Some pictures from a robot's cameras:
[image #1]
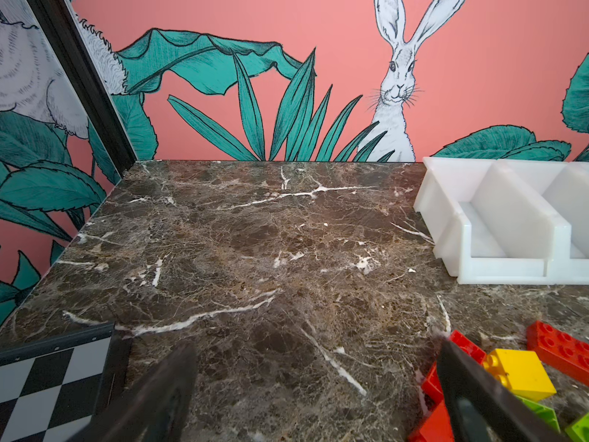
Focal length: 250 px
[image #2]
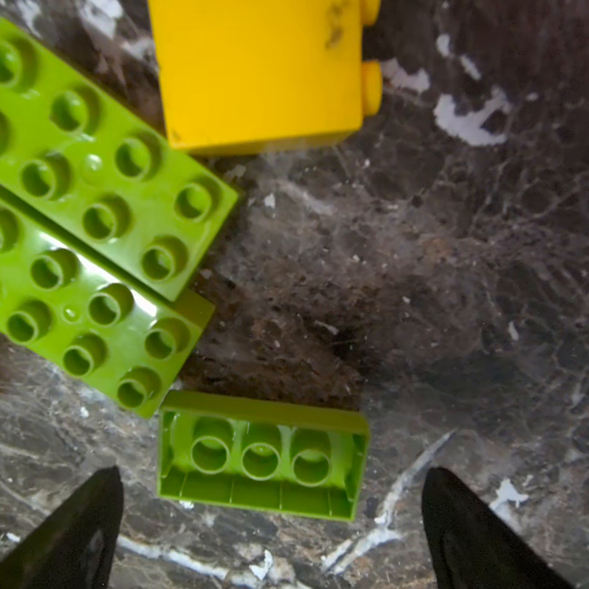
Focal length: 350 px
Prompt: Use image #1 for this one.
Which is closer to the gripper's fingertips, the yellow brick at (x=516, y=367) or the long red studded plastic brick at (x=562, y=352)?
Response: The yellow brick

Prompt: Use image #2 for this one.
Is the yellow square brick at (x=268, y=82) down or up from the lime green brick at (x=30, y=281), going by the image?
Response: Up

